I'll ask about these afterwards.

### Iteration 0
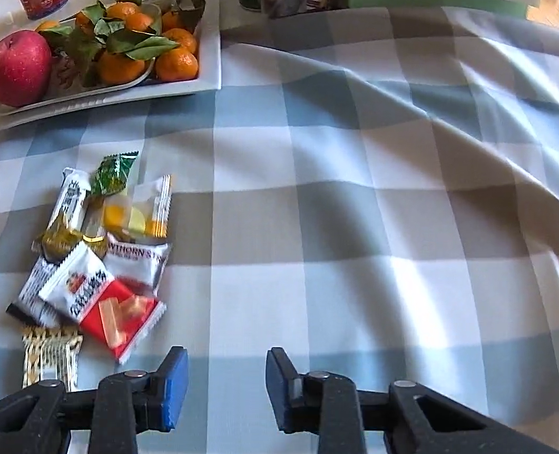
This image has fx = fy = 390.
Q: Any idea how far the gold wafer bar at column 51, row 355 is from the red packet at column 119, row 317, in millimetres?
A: around 55mm
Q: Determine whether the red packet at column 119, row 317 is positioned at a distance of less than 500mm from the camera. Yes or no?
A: yes
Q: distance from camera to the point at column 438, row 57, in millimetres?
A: around 362mm

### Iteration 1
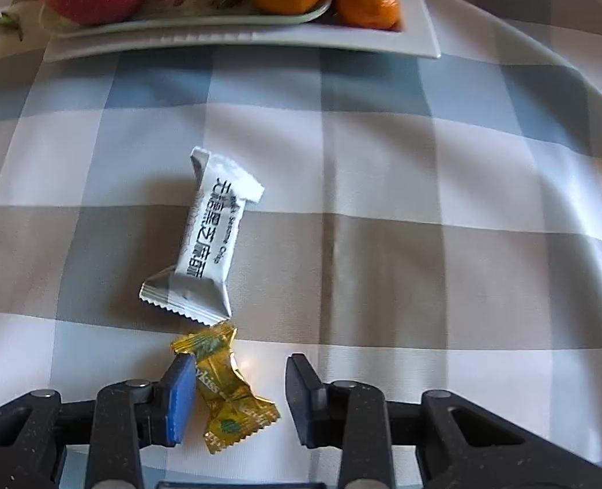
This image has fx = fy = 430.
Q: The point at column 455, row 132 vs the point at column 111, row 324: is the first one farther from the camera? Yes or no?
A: yes
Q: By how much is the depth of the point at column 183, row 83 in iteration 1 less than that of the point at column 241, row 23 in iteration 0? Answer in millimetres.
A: 190mm
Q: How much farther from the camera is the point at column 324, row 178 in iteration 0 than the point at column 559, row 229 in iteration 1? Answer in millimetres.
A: 87mm
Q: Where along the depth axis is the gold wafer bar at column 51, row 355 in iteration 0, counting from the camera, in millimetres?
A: around 217mm
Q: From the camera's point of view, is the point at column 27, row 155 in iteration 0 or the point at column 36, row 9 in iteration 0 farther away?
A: the point at column 36, row 9 in iteration 0
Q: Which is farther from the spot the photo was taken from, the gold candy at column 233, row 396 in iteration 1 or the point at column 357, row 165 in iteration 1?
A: the point at column 357, row 165 in iteration 1
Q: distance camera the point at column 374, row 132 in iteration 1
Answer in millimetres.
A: around 234mm
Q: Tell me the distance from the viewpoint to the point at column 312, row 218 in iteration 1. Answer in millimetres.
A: around 215mm
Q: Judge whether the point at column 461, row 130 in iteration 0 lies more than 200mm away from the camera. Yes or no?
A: yes
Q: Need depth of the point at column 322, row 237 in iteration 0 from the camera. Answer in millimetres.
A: around 286mm
